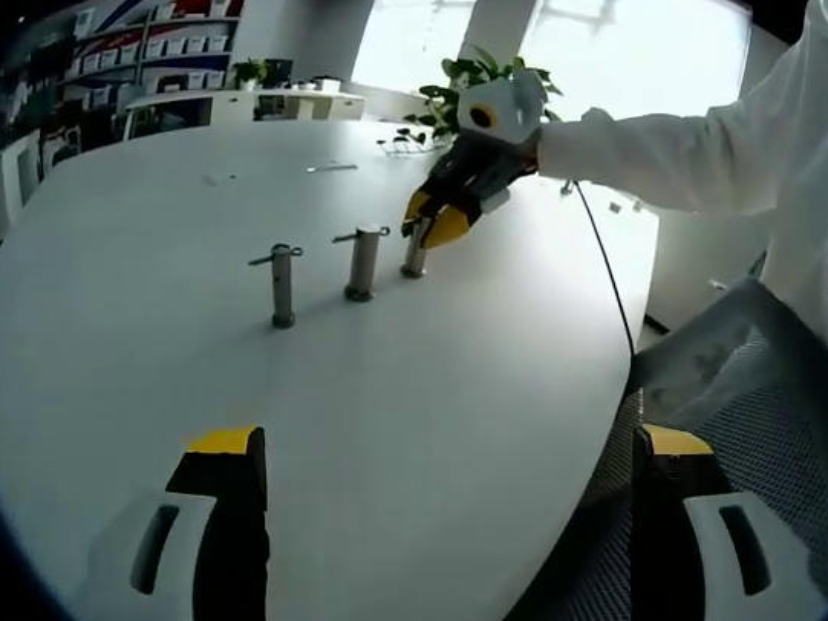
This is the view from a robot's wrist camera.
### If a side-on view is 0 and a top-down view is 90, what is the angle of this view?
38 degrees

